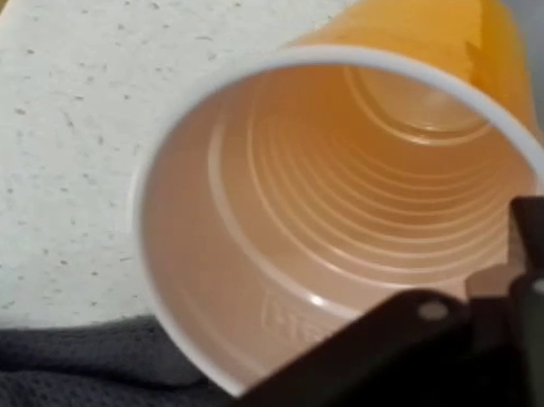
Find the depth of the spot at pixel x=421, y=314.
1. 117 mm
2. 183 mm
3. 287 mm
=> 1. 117 mm
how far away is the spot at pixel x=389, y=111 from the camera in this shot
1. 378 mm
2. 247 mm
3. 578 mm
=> 2. 247 mm
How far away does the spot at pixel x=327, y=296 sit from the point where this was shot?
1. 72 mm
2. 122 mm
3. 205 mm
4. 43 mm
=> 3. 205 mm
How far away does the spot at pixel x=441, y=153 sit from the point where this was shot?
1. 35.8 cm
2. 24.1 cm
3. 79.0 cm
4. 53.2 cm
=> 2. 24.1 cm
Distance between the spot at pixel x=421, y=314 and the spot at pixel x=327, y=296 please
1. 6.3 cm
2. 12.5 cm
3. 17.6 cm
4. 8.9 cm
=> 4. 8.9 cm
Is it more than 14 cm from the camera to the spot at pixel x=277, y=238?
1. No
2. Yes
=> 2. Yes
